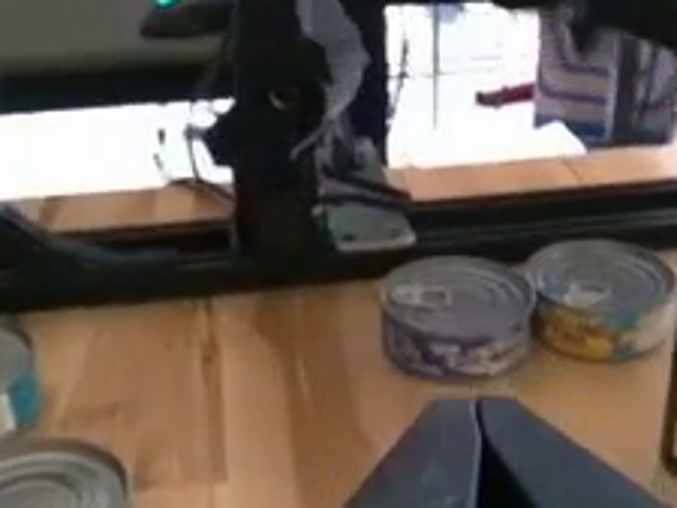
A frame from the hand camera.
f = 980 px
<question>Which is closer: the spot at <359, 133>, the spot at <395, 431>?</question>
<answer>The spot at <395, 431>.</answer>
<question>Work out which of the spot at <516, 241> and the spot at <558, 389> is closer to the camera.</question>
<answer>The spot at <558, 389>.</answer>
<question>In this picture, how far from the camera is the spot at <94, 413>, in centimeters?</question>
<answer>51.1 cm.</answer>
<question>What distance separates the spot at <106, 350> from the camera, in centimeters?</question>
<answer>56.6 cm.</answer>
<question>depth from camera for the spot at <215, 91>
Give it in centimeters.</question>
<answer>58.1 cm.</answer>
